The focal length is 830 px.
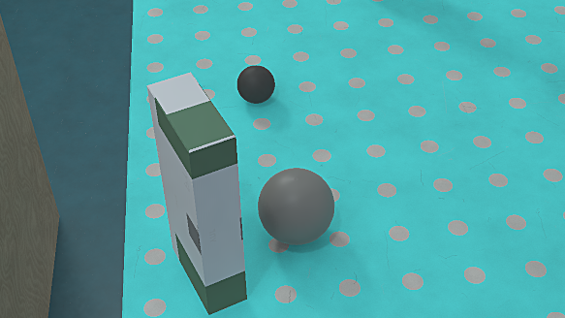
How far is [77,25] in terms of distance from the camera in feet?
7.833

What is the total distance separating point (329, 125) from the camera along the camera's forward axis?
0.842 meters

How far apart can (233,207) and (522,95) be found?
410 mm

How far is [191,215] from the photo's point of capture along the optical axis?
0.608 metres

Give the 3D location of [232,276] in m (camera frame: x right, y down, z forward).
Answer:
(-0.040, 0.093, 0.656)

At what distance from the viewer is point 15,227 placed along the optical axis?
1.463 m

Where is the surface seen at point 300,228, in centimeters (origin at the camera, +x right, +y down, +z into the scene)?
(1.5, 5.8, 68.7)

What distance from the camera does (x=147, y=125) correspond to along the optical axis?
84.5 cm

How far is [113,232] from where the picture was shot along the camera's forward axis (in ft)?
5.967

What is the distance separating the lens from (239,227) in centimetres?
62.2

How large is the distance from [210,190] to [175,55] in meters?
0.381

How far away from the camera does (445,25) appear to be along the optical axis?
967mm

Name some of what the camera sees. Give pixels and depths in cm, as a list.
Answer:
- ball (296, 206): 68.2 cm
